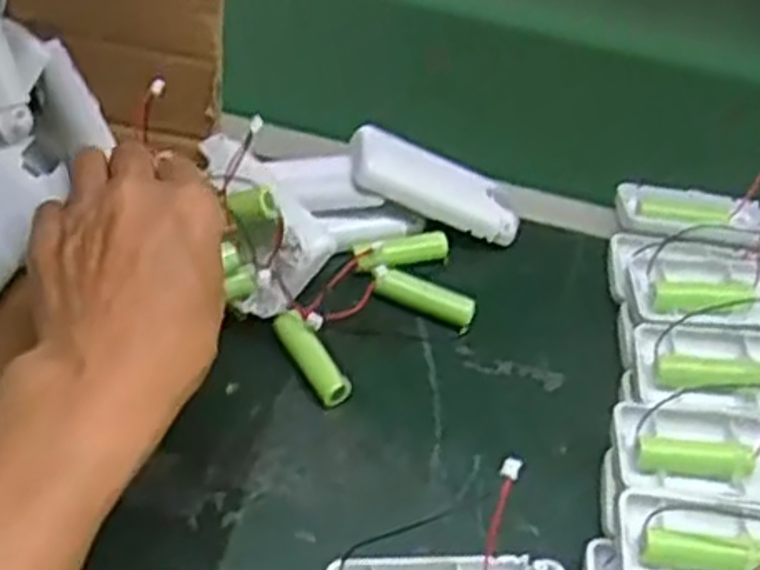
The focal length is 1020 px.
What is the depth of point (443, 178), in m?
0.513
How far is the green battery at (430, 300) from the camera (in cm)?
49.4
